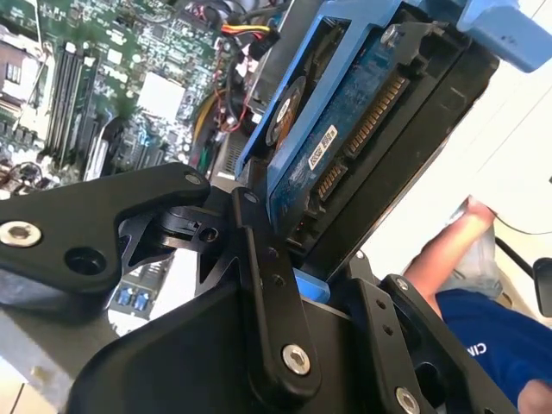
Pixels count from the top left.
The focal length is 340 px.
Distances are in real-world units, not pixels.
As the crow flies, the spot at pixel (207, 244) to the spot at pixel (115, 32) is 14 inches.
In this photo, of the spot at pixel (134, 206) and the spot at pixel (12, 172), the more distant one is the spot at pixel (12, 172).
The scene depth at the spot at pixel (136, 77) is 15 inches.
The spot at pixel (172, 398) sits 2 inches from the camera.
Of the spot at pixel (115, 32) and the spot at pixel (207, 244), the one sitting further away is the spot at pixel (115, 32).
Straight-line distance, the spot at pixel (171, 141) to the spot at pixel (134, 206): 15 inches.
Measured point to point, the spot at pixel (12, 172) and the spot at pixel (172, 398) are 20 inches apart.
